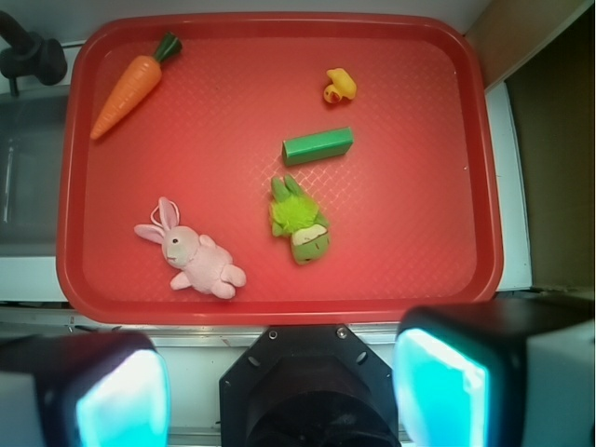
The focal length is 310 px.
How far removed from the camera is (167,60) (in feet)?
1.043

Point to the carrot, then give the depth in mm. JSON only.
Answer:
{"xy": [128, 90], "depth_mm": 298}

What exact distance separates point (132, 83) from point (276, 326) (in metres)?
0.275

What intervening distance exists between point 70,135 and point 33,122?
7.3 cm

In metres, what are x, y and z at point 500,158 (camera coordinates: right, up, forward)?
(0.241, 0.077, 0.326)

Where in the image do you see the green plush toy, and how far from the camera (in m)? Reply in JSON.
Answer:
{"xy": [298, 224], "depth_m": 0.284}

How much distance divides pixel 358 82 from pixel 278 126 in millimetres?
98

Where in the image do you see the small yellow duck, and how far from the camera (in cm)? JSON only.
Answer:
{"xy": [342, 86], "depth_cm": 29.9}

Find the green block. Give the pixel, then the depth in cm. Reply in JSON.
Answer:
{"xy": [317, 145], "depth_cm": 28.5}

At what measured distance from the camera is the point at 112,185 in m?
0.303

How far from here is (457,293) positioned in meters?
0.299

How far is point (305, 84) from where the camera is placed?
1.038ft

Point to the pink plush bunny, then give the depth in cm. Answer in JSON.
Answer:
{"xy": [194, 254], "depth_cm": 27.2}

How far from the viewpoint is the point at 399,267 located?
30.2 centimetres

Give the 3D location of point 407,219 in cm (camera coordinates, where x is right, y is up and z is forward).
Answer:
(12.5, 0.9, 30.7)

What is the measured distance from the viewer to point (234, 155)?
0.309m

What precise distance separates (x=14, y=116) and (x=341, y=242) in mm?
387

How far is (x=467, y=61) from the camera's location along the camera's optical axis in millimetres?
311

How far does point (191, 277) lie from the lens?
27.3 cm

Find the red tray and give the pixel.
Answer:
(280, 312)
